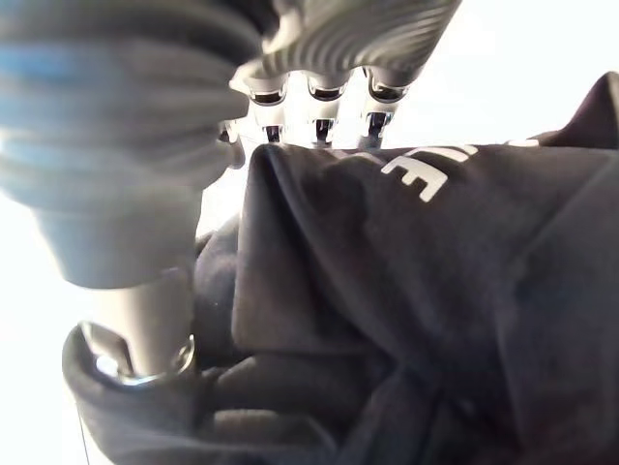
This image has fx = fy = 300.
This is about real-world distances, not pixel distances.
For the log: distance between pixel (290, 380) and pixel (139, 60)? In the real scene, pixel (290, 380) and pixel (139, 60) are separated by 7.6 centimetres, point to point.
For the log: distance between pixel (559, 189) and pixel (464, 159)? In the real scene, pixel (559, 189) and pixel (464, 159) are separated by 2.8 centimetres, point to point.
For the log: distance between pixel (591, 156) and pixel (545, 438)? In the real scene, pixel (591, 156) and pixel (545, 438) are separated by 7.7 centimetres, point to point.
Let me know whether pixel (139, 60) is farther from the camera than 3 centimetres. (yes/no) yes
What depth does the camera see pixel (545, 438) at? The camera sees pixel (545, 438) at a depth of 6.5 centimetres.
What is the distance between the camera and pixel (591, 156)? Pixel (591, 156) has a depth from the camera of 8.6 centimetres.
